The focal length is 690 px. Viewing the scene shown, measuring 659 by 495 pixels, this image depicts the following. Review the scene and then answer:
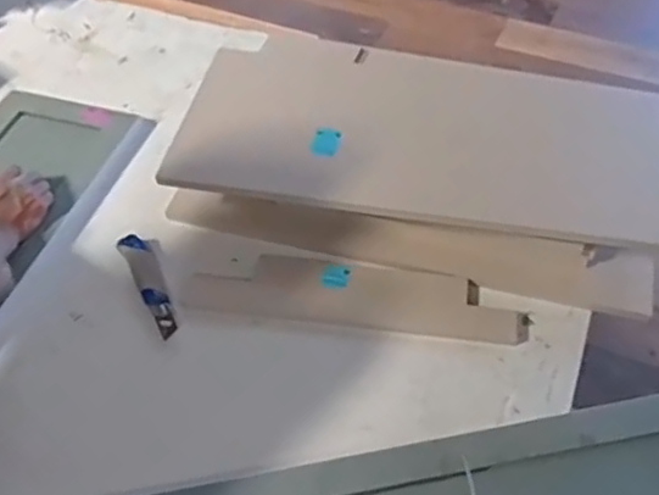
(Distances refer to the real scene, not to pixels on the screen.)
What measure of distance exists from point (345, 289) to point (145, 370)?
309 mm

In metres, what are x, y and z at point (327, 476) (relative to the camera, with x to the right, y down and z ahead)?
(-0.002, 0.280, 0.829)

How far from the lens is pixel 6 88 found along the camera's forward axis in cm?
139.4

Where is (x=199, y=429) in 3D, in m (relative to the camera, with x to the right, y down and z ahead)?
(-0.176, 0.247, 0.927)

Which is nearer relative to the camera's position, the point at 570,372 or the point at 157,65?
the point at 570,372

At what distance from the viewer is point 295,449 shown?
3.042 ft

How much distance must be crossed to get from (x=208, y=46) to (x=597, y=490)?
1113mm

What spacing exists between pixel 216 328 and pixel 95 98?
1.994 feet

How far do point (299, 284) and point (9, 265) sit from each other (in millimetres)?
446

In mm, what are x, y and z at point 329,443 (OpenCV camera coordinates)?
(1, 269, 932)

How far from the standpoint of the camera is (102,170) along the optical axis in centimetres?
123.5

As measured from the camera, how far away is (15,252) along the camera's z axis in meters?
1.093

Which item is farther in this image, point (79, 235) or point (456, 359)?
point (79, 235)

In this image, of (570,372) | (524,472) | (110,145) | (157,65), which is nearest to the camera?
(524,472)

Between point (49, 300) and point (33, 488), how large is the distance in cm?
29.1

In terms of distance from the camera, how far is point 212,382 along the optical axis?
973mm

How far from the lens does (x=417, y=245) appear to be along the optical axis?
3.541 feet

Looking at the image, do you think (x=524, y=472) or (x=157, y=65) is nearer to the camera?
(x=524, y=472)

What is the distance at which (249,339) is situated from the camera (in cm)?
100.7

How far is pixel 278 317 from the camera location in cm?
102.6

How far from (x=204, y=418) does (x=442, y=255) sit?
435 mm

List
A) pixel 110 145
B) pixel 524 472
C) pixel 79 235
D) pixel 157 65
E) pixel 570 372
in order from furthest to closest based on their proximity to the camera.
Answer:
pixel 157 65 > pixel 110 145 > pixel 79 235 > pixel 570 372 > pixel 524 472

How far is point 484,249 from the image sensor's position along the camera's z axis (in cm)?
105.3
